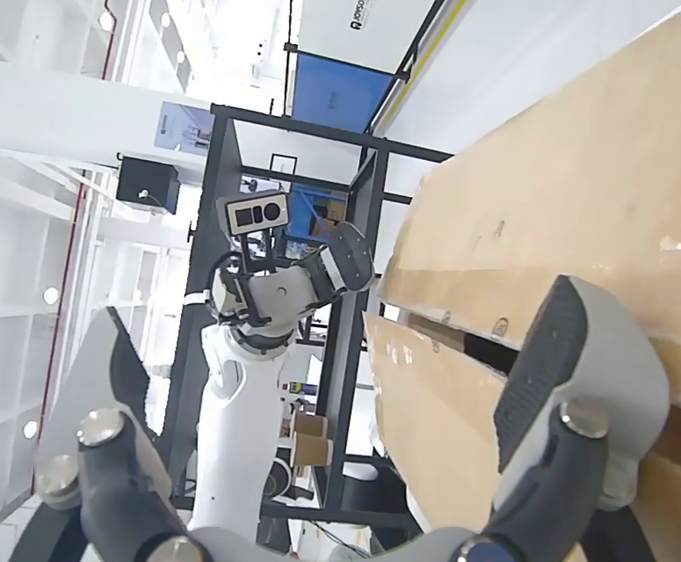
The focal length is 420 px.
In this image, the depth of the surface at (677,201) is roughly 10 centimeters.
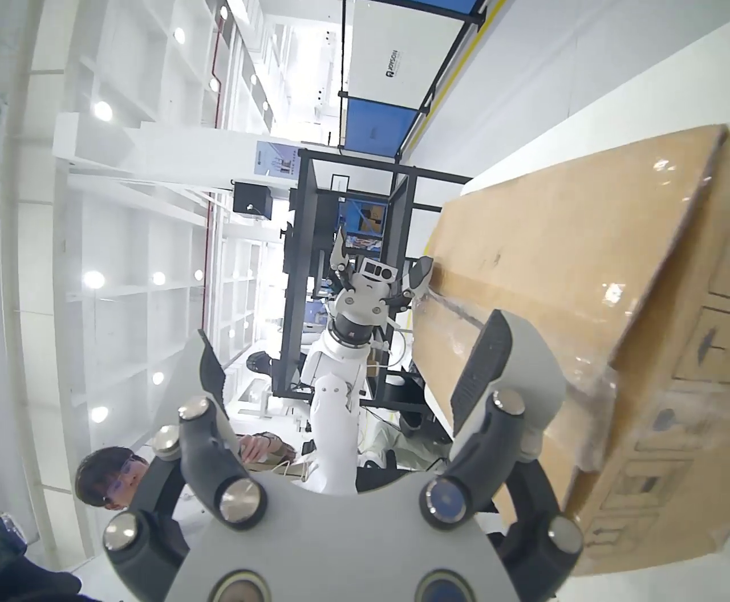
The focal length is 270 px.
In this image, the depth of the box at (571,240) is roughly 16 centimeters.
